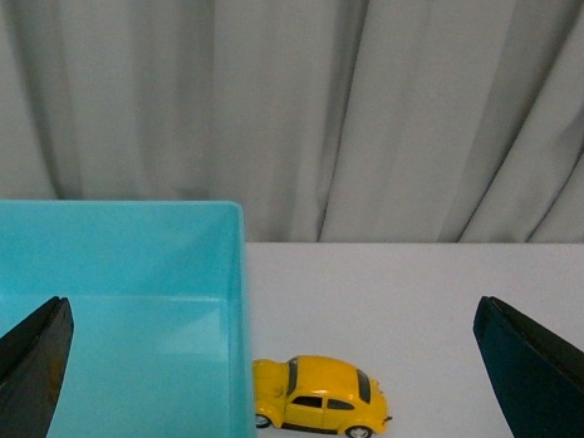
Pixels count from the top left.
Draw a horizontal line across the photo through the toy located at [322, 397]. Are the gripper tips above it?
Yes.
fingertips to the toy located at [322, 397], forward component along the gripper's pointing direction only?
That'd be 14.8 centimeters.
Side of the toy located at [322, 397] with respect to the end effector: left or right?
Right, as far as I can tell.
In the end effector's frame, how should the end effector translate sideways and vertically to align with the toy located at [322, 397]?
Move 6.0 centimeters right and 21.9 centimeters down.
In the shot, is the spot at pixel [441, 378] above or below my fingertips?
The spot at pixel [441, 378] appears below the fingertips in the shot.
